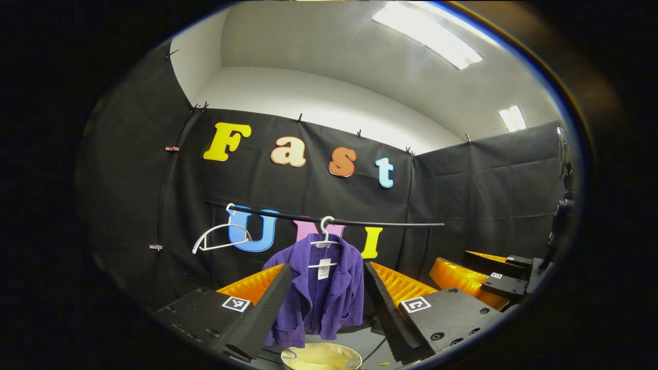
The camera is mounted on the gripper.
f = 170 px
Does this frame include the purple jacket? Yes or no?
Answer:
Yes
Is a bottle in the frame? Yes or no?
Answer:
No
Give the pixel coordinates of a paper tag. (Use "unknown" if it's out of view.)
Answer:
column 324, row 269
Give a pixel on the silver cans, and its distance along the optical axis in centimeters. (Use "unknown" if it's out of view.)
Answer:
unknown
